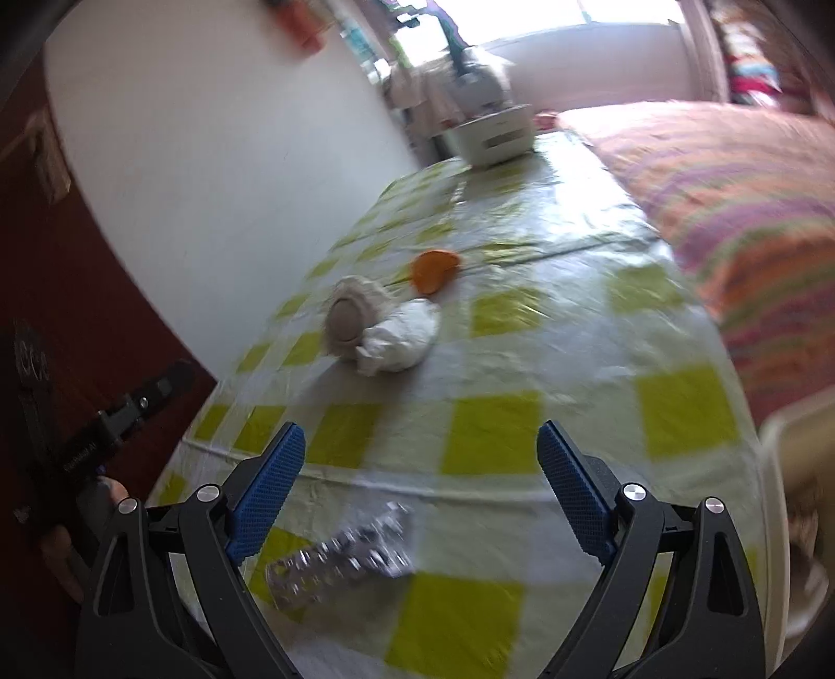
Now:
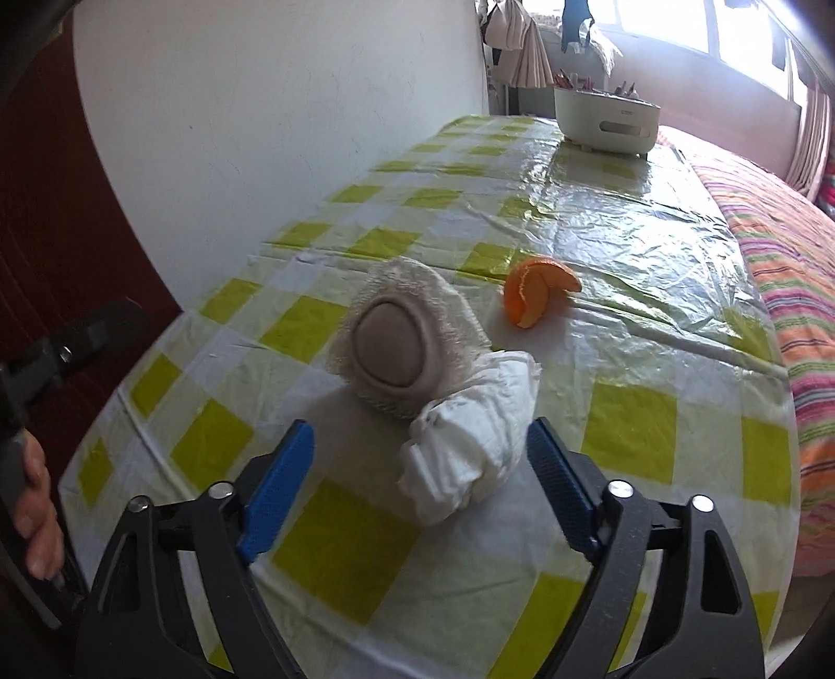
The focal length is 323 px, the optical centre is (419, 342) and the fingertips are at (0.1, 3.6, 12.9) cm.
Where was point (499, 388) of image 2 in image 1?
[401, 312]
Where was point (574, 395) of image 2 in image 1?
[462, 311]
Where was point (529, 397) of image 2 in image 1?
[424, 315]
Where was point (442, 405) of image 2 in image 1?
[369, 328]
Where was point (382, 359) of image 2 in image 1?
[344, 328]
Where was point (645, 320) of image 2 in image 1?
[515, 257]
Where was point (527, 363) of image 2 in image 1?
[423, 303]
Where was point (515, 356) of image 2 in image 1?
[415, 301]
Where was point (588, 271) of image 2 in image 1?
[475, 248]
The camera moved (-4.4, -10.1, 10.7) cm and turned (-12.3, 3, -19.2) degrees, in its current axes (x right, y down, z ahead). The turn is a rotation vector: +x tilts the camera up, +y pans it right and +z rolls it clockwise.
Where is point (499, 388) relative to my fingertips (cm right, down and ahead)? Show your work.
In image 1: (401, 312)
Lens distortion: small
With the camera's turn undone = (401, 312) rotated by (12.3, -3, 19.2) degrees = (406, 233)
Shift in y = 233 − 388 = -155 px
Pixels from centre = 233 − 342 = -109 px
Depth = (focal length × move down − pixels from centre × move ahead) / shift = (323 × (-10.1) − (-109) × 10.7) / (-155) = (-3262.3 − (-1166.3)) / (-155) = -2096 / (-155) = 13.5 cm
Right of the camera = (x − centre x) × depth / focal length = (499 − 419) × 13.5 / 323 = 3.3 cm
Down from the camera = (y − centre y) × depth / focal length = (388 − 342) × 13.5 / 323 = 1.9 cm
From the fingertips = (right, down, depth) − fingertips = (3.3, 1.9, 13.5) − (0.1, 3.6, 12.9) = (3.2, -1.7, 0.6) cm
Between the fingers? maybe
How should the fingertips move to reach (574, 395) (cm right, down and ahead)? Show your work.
In image 1: (462, 311)
Lens distortion: small
With the camera's turn undone = (462, 311) rotated by (12.3, -3, 19.2) degrees = (466, 254)
Shift in y = 254 − 395 = -141 px
Pixels from centre = 254 − 342 = -88 px
Depth = (focal length × move down − pixels from centre × move ahead) / shift = (323 × (-10.1) − (-88) × 10.7) / (-141) = (-3262.3 − (-941.6)) / (-141) = -2320.7 / (-141) = 16.5 cm
Right of the camera ≈ 8.7 cm
Down from the camera ≈ 3.0 cm
From the fingertips = (right, down, depth) − fingertips = (8.7, 3.0, 16.5) − (0.1, 3.6, 12.9) = (8.6, -0.6, 3.6) cm
Between the fingers? no
